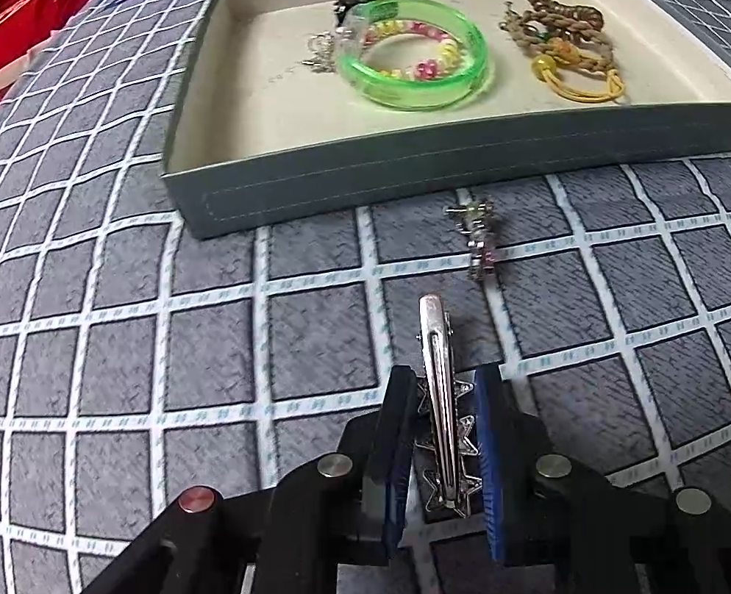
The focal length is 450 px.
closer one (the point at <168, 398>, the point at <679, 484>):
The point at <679, 484>.
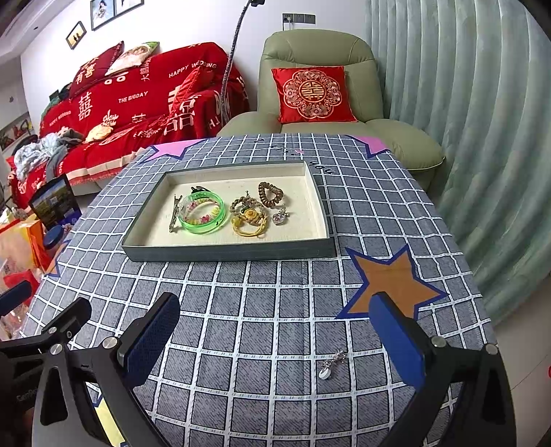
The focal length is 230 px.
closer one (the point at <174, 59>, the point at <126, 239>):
The point at <126, 239>.
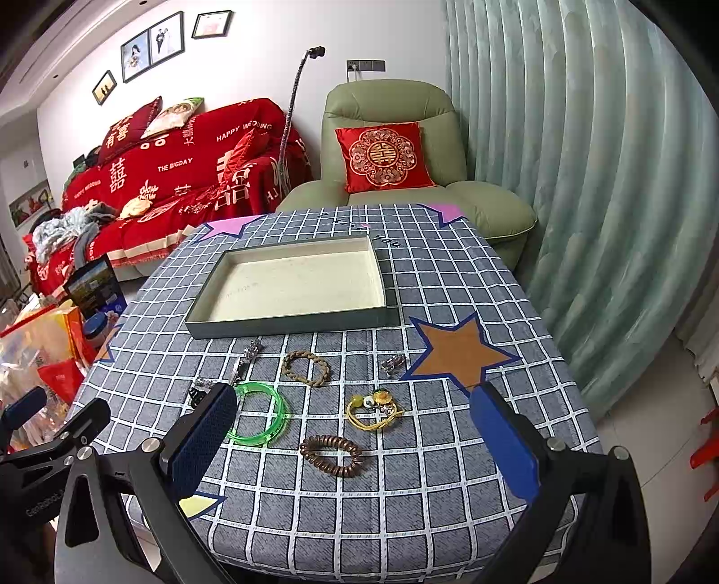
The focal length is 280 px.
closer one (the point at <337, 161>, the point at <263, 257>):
The point at <263, 257>.
